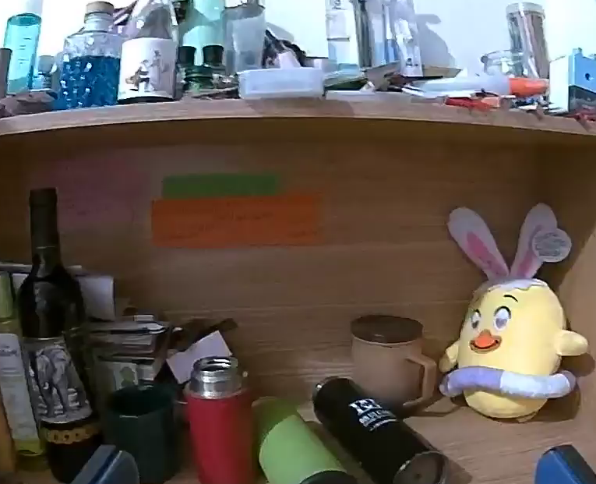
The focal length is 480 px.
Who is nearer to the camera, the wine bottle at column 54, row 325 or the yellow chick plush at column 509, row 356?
The wine bottle

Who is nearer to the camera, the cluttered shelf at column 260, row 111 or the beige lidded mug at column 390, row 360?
The cluttered shelf

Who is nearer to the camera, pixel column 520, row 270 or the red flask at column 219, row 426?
The red flask at column 219, row 426

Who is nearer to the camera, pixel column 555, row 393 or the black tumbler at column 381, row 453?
The black tumbler at column 381, row 453

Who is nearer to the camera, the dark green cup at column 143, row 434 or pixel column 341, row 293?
The dark green cup at column 143, row 434

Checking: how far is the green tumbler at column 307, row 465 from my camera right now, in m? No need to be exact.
0.36 m

